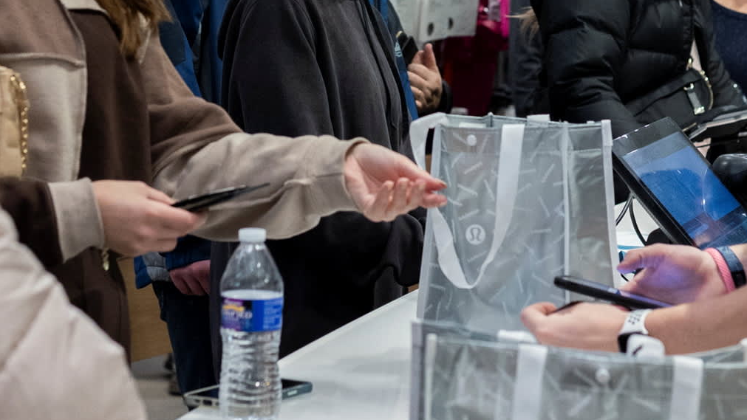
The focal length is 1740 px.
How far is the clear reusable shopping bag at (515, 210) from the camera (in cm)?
220.7
